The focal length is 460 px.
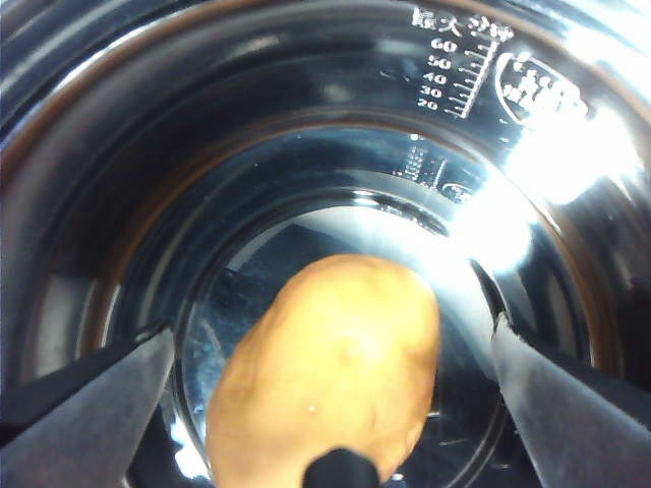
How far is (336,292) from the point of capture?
12.0 cm

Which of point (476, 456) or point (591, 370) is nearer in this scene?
point (591, 370)

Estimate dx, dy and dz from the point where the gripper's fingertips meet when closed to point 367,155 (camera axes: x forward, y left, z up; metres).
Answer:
(0.037, -0.013, 0.059)

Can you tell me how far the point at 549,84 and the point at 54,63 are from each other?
0.12m

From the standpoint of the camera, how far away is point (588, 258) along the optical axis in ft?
0.43

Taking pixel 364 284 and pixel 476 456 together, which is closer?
pixel 364 284

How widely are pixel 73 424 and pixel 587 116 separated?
128 millimetres

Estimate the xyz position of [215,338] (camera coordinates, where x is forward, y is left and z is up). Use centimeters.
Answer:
(18.1, 4.7, -3.8)

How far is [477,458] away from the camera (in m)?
0.17

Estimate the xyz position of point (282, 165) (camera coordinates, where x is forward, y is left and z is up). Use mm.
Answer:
(173, 19, 29)

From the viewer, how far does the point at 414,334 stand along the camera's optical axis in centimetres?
12.1

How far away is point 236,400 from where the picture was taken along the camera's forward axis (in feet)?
0.40

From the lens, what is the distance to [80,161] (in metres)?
0.12

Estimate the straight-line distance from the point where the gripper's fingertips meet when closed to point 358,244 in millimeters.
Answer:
60

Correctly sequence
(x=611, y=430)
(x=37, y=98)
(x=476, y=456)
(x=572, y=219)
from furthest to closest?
(x=476, y=456) > (x=572, y=219) > (x=37, y=98) > (x=611, y=430)

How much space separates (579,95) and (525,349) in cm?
6.3

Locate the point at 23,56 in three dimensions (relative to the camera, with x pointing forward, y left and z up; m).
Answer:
(0.095, 0.064, 0.039)

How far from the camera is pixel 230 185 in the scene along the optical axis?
17.2 centimetres

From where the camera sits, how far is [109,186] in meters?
0.13

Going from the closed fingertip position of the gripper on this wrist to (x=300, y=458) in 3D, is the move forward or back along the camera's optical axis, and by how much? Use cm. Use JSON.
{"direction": "back", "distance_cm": 2.6}

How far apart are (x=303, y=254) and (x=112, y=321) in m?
0.07

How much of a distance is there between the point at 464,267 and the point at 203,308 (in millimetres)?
105

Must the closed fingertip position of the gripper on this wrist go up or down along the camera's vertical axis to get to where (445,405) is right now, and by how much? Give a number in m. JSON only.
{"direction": "down", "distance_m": 0.035}

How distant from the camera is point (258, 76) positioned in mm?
127

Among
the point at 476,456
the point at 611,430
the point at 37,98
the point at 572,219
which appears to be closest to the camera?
the point at 611,430

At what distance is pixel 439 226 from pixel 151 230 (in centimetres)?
10.9
